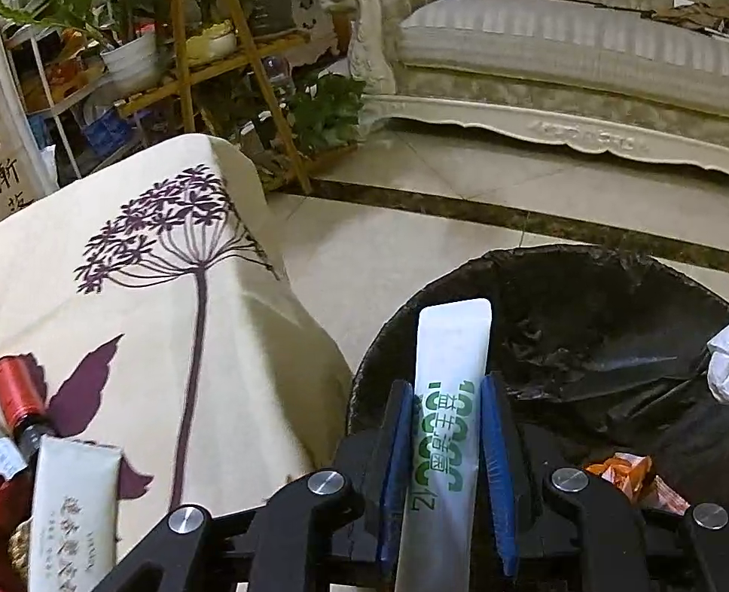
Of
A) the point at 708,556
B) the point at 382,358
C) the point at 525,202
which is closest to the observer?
the point at 708,556

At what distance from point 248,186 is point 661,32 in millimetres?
1295

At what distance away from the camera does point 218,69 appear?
1.044m

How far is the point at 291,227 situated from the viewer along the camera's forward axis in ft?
4.320

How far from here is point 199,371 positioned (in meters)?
0.183

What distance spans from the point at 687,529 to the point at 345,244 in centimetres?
119.6

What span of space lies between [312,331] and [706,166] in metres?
1.436

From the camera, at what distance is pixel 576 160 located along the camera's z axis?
53.72 inches

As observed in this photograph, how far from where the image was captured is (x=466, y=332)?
132 mm

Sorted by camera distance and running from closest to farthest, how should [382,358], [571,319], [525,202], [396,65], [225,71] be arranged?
[382,358]
[571,319]
[225,71]
[525,202]
[396,65]

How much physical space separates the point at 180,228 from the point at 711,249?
1296mm

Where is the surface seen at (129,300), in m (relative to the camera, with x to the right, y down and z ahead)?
(-0.126, 0.003, 0.224)

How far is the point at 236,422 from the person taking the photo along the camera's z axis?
164mm

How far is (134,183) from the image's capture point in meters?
0.320

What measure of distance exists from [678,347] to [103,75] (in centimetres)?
135.3

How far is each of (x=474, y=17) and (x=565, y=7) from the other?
12.49 inches

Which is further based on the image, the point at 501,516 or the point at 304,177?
the point at 304,177

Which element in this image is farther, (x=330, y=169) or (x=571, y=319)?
(x=330, y=169)

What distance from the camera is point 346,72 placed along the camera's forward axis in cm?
151.7

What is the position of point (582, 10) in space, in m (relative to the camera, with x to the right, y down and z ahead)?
(0.644, -0.898, 1.122)

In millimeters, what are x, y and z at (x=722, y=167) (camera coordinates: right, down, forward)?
(1104, -404, 1083)

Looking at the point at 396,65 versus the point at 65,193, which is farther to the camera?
the point at 396,65

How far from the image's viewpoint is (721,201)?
1.127 m
